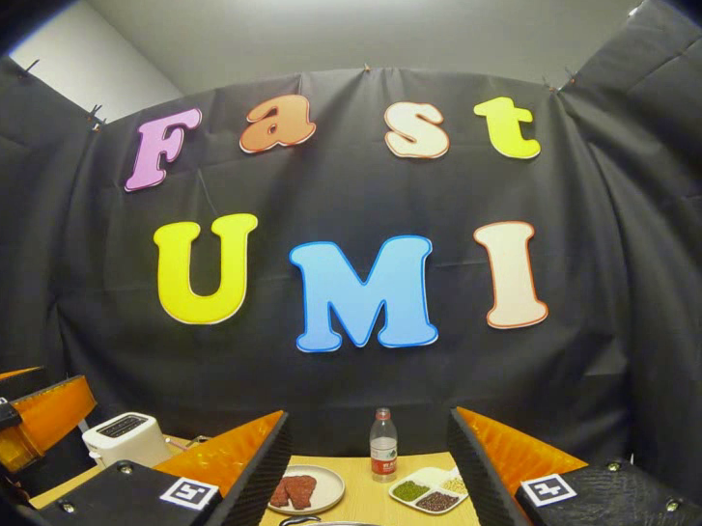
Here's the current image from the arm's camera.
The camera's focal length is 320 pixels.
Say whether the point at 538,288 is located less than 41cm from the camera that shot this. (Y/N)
N
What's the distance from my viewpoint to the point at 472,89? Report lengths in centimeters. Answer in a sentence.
The estimated depth of the point at 472,89 from the camera is 79.7cm.
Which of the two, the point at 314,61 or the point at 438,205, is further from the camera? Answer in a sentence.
Between the point at 438,205 and the point at 314,61, the one that lies farther from the camera is the point at 314,61.
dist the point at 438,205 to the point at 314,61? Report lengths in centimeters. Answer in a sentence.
In the real scene, the point at 438,205 and the point at 314,61 are separated by 157.1cm, point to point.
